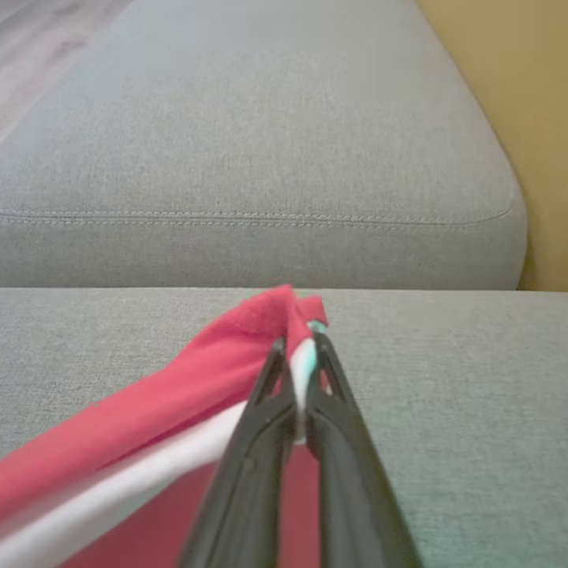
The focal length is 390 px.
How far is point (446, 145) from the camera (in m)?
0.382
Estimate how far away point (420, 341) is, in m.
0.216
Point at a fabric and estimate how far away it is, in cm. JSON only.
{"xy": [255, 148], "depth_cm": 35.7}
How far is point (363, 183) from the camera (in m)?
0.346
